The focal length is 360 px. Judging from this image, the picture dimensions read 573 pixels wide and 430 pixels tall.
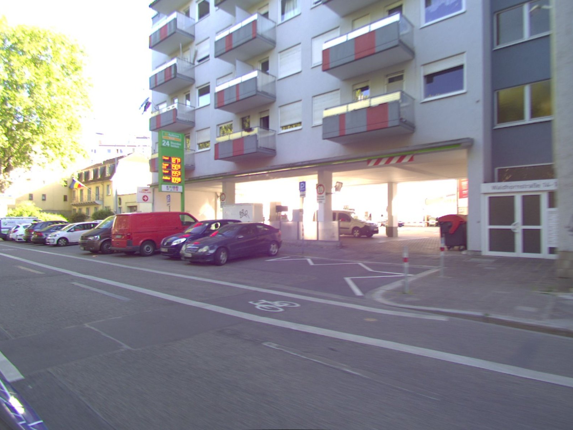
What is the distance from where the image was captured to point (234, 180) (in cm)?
2200

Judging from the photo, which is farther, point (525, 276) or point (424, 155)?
point (424, 155)

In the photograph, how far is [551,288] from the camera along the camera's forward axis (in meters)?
6.96

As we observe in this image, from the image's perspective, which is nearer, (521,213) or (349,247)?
(521,213)

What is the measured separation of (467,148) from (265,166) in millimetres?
9442

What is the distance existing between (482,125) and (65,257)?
1775 cm

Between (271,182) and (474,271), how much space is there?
15.8m

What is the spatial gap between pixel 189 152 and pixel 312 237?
11.4 meters

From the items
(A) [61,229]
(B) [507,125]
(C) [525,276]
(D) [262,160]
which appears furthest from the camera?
(A) [61,229]

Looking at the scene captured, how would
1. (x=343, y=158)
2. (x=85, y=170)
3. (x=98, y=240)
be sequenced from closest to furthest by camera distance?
(x=343, y=158), (x=98, y=240), (x=85, y=170)

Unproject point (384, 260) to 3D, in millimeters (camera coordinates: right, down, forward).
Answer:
(3375, 1536, 12319)

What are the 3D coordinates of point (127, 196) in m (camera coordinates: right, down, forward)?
(-23.04, -2.58, 51.95)

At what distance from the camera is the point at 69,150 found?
152 feet

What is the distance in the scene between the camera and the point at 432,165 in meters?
16.7

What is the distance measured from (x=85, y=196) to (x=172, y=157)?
4966cm

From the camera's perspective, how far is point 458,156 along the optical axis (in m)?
14.3

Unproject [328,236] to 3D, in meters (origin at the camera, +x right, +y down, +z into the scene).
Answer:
(1.97, 0.97, 16.71)

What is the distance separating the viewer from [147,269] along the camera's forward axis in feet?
38.1

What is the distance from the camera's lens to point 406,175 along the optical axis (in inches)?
805

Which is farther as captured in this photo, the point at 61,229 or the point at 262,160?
the point at 61,229

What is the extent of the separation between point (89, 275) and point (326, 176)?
11.5 m

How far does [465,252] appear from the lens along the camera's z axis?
12.8m

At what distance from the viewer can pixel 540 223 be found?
1113 centimetres
